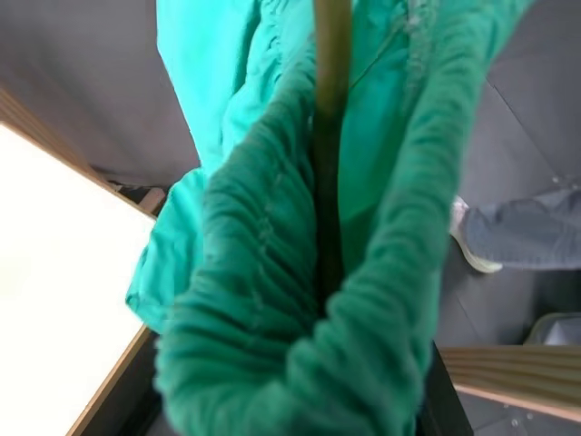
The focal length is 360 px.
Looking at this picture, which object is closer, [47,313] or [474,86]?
[474,86]

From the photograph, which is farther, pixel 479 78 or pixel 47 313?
pixel 47 313

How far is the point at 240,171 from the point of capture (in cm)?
7.0

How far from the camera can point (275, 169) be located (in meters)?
0.072

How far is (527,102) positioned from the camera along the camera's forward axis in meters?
0.919

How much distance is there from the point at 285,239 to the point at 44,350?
0.895 feet

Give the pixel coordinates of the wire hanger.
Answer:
[329, 136]

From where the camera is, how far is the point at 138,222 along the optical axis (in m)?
0.292

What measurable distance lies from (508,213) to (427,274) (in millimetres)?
675

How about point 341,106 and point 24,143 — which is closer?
point 341,106

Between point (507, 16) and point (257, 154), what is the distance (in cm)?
6.5

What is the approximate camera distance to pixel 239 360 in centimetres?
6.4

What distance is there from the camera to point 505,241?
647 mm

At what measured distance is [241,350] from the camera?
0.065 m

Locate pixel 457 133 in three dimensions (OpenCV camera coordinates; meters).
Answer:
(0.034, -0.017, 0.071)

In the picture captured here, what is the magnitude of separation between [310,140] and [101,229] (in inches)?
10.47

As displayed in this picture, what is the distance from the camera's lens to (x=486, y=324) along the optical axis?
844 mm

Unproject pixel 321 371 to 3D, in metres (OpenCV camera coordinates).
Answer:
(0.006, 0.024, 0.058)
